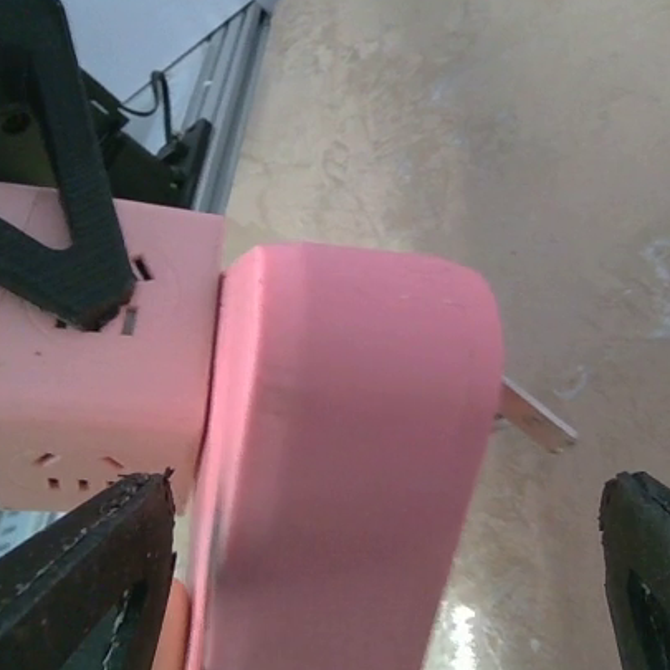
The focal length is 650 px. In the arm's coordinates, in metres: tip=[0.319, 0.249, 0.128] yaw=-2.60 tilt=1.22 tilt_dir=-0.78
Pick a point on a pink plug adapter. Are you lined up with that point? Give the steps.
Pink plug adapter: at (12, 409)
Spot straight below the gripper: (386, 514)
Error right in the image ≈ -0.064 m
Error up in the image ≈ 0.022 m
Image right, in the arm's axes = (cos(yaw), sin(yaw)) = (cos(-2.60), sin(-2.60)) = (-0.857, -0.516)
Image up, in the arm's axes = (-sin(yaw), cos(yaw)) = (0.516, -0.857)
Move = error right × image right + error up × image up = -0.064 × (-0.857, -0.516) + 0.022 × (0.516, -0.857) = (0.066, 0.014) m
Goal = tip + move = (0.319, 0.249) + (0.066, 0.014) = (0.385, 0.263) m
Length of the move = √(0.066² + 0.014²) = 0.067 m
Lined up (within 0.02 m)? 0.067 ≥ 0.02, so no
